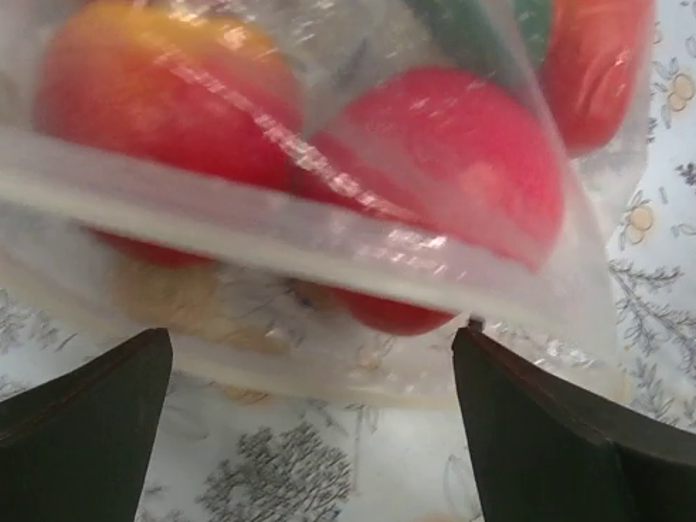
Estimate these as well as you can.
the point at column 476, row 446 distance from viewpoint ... 5.2 in
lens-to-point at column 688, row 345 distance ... 9.3 in
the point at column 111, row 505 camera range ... 4.2 in
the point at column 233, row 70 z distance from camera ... 4.9 in
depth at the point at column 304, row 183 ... 5.2 in
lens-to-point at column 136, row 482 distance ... 4.8 in
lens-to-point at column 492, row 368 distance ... 4.7 in
